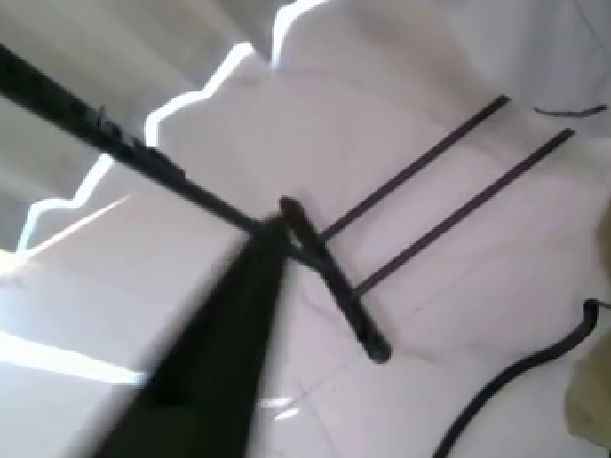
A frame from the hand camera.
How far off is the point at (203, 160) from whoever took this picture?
Roughly 141.7 centimeters

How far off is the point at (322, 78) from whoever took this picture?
Roughly 134.1 centimeters

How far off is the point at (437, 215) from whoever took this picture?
Roughly 109.4 centimeters

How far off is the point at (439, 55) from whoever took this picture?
Roughly 121.7 centimeters

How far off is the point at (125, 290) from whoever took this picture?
Roughly 138.4 centimeters

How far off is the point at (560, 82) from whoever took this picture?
Roughly 67.0 centimeters

